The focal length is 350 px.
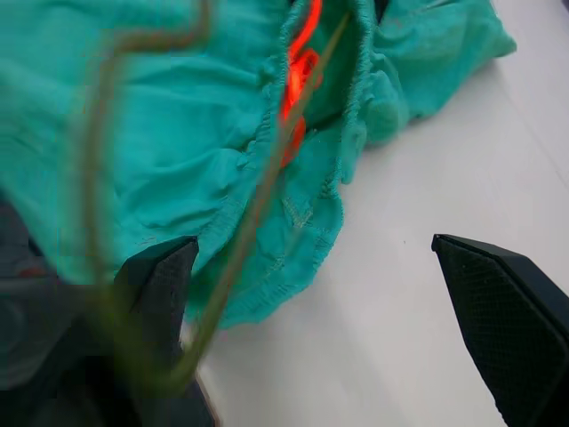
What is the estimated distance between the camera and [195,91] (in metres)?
0.203

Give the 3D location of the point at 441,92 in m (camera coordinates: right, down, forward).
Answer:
(0.132, -0.098, 0.282)

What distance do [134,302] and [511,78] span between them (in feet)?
1.375

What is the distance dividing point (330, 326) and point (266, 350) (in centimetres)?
4.1

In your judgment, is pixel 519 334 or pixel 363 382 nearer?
pixel 519 334

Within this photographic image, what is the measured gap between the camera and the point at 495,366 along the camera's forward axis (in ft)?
0.243

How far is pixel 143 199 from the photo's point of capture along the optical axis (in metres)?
0.179

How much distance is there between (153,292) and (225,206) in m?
0.100

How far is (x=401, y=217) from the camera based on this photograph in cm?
24.8

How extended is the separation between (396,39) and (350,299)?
17.5 centimetres

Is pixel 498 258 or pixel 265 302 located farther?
pixel 265 302

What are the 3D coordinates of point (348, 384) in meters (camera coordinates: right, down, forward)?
(0.041, 0.100, 0.202)

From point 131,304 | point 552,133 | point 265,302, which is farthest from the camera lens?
point 552,133

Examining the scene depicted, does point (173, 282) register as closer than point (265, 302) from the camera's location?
Yes

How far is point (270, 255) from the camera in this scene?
0.176 metres

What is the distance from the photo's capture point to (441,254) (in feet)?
0.326

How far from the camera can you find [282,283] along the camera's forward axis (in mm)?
174

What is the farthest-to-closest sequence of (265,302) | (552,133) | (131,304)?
1. (552,133)
2. (265,302)
3. (131,304)

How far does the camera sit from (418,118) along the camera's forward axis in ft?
0.912

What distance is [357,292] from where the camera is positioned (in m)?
0.218

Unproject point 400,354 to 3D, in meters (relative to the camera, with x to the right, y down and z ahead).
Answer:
(0.076, 0.089, 0.218)
